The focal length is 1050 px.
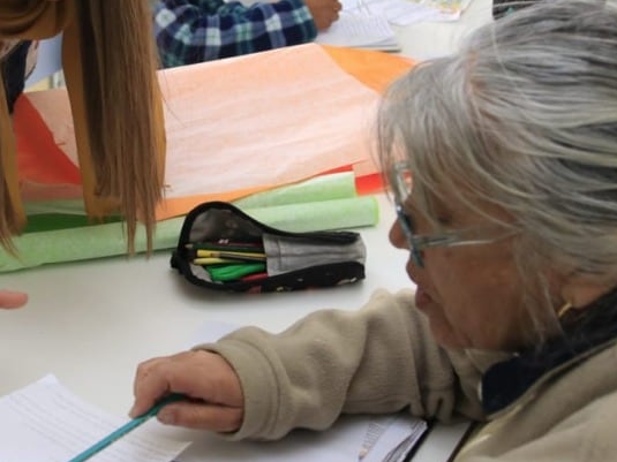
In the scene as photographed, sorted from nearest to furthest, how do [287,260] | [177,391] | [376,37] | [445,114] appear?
[445,114] < [177,391] < [287,260] < [376,37]

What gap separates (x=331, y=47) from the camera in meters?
1.97

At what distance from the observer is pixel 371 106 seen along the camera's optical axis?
68.4 inches

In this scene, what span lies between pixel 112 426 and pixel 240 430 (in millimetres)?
135

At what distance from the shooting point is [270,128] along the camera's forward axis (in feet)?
5.44

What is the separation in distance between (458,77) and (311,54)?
117 centimetres

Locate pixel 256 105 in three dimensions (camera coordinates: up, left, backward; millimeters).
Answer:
(208, 86, -1736)

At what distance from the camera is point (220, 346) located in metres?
1.05

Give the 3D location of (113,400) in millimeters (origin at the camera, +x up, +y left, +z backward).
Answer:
(-178, 205, -1096)

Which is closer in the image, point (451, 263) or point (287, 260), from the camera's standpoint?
point (451, 263)

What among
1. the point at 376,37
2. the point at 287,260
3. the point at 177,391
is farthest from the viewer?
the point at 376,37

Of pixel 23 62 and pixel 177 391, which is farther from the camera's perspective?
pixel 23 62

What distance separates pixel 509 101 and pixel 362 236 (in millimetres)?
686

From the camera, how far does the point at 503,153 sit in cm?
72

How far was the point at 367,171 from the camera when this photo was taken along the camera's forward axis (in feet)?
5.05

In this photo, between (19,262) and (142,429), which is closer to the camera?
(142,429)

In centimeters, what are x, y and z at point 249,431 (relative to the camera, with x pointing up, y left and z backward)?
(-19, 6, -100)

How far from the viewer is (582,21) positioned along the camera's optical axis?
78cm

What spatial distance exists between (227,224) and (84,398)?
33 centimetres

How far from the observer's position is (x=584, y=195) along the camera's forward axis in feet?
2.30

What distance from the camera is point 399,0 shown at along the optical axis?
2.50 meters

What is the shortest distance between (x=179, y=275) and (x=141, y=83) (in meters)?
0.26

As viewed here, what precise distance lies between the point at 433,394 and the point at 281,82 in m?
0.86
